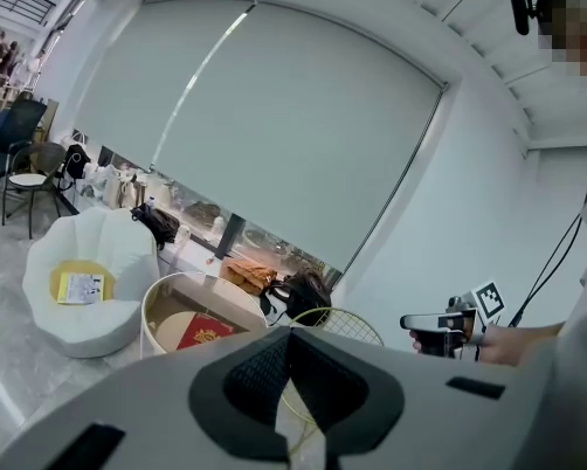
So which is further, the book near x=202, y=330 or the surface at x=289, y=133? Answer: surface at x=289, y=133
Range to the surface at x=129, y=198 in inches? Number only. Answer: 42.5
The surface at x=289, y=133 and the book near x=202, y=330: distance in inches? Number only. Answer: 48.2
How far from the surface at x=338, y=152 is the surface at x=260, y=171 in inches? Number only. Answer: 21.6
